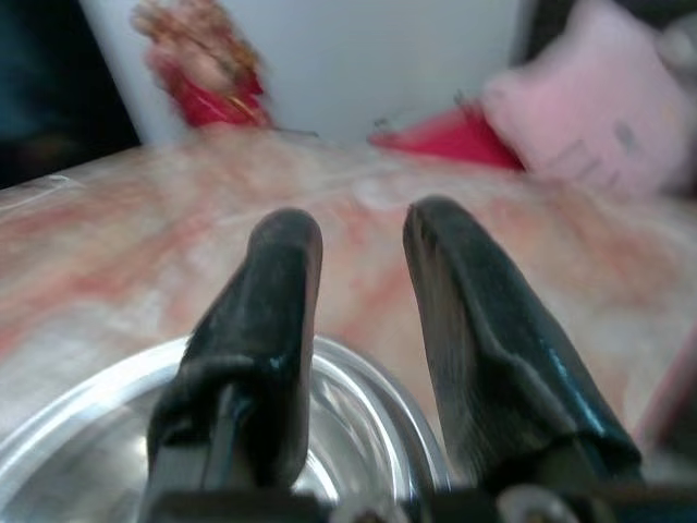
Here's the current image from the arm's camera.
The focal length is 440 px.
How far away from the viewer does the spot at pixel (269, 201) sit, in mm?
Its depth is about 467 millimeters.

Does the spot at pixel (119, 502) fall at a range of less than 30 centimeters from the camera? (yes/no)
Yes

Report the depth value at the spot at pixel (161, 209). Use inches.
Somewhere near 19.5 inches.

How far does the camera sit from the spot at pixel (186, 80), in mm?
Around 899 millimeters.

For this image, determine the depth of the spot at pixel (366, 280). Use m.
That's 0.319 meters.

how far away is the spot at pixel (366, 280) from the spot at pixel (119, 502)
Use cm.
Around 19.4 centimeters, point to point.

